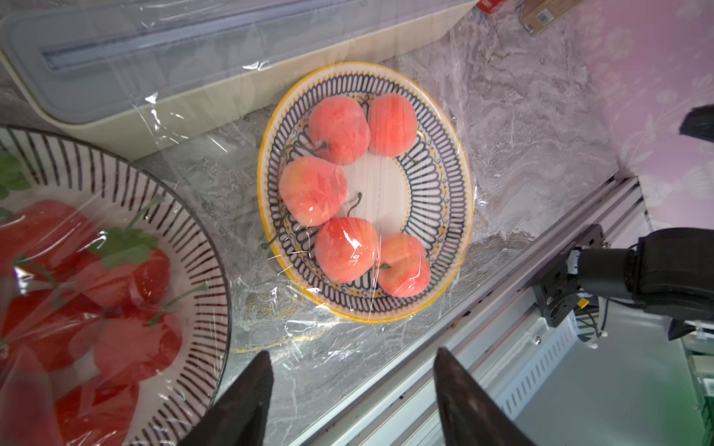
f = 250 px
How big a vertical shift, in the gripper's own frame, aims the gripper at the plastic wrap seen at (494, 89)? (in mm) 82 millimeters up
how far forward must the claw go to be level with the plastic wrap seen at (494, 89)
(in mm) 322 millimeters
What is the depth gap between the gripper fingertips and the plate seen at (415, 188), along the approach direction only? (in mm) 183 millimeters
Compute the lateral displacement of the plastic wrap seen at (494, 89) from the center of the fingertips. (in mm) 194 millimeters to the right
Give the horizontal offset in the image from the fingertips to the plate seen at (415, 188). (in mm) 63 millimeters to the right
